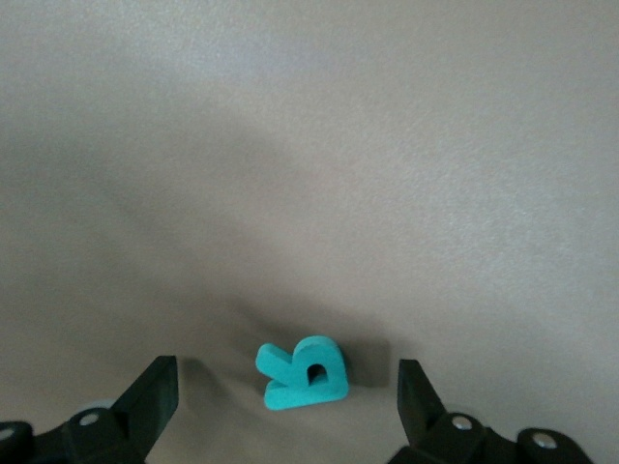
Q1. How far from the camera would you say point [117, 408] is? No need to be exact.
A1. From where the picture was taken, point [117, 408] is about 11 cm away.

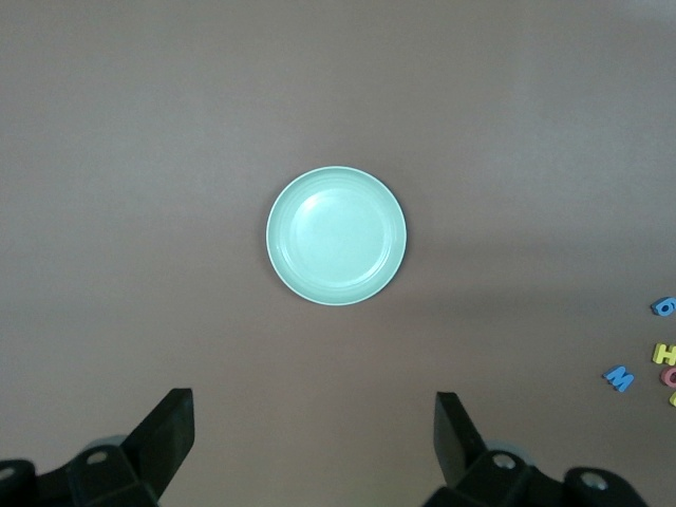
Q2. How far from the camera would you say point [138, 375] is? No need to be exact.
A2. From where the picture was taken, point [138, 375] is about 64 cm away.

